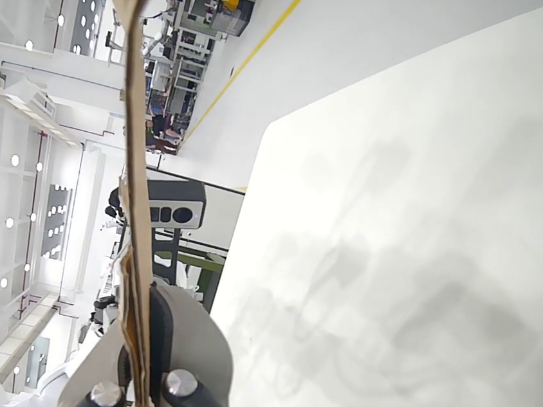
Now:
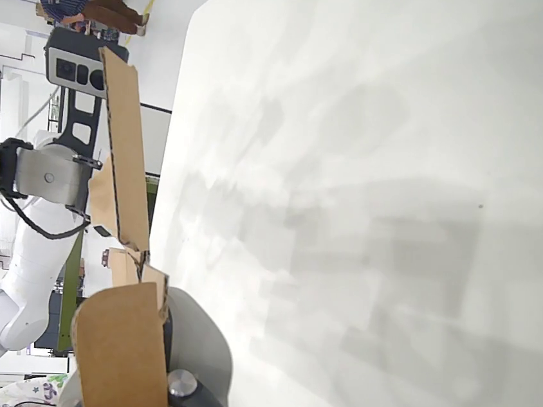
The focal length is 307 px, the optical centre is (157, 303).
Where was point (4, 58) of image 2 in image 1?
[88, 134]
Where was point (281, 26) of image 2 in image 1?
[361, 166]
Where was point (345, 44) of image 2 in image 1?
[434, 204]
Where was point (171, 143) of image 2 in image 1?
[236, 241]
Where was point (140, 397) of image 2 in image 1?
moved
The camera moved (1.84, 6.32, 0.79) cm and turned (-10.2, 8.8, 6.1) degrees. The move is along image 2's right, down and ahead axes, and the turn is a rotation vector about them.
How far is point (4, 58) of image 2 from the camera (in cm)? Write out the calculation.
Same point in image 1: (88, 134)
Lens distortion: too large to triangulate
Depth by eye ≈ 486.8 cm
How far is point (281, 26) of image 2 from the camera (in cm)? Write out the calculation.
Same point in image 1: (361, 166)
Lens distortion: too large to triangulate
Depth by eye ≈ 27.9 cm
